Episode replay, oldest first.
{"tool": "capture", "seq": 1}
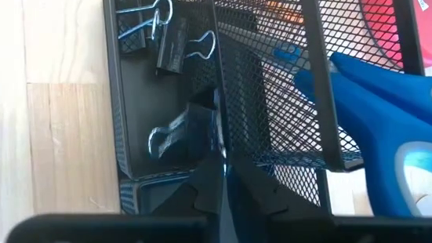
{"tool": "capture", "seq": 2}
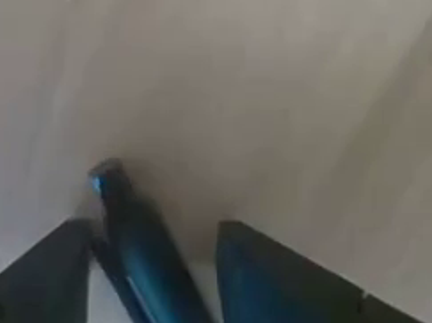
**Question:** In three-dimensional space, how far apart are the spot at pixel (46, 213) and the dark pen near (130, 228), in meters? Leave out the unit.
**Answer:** 0.015

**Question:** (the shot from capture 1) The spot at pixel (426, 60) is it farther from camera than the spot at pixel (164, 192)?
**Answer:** yes

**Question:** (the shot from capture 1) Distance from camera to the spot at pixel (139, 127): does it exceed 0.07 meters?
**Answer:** yes

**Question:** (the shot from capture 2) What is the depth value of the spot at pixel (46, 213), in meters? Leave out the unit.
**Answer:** 0.095

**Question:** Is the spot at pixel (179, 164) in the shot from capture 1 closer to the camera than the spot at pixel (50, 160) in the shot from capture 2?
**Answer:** no

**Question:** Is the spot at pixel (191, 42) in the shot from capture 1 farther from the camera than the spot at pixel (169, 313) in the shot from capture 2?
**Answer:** yes

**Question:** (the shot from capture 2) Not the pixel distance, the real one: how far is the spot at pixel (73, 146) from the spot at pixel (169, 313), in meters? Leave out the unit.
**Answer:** 0.032

